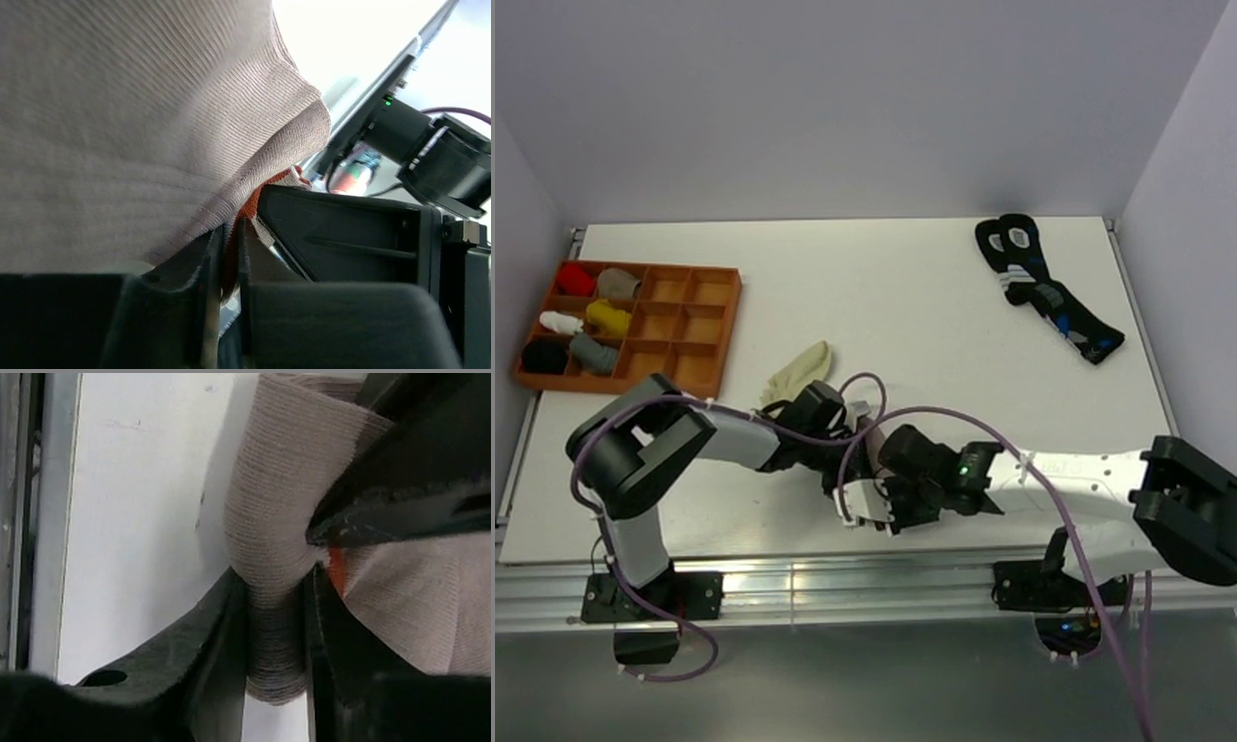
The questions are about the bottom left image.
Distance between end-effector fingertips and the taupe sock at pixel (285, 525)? Distance is 0.028m.
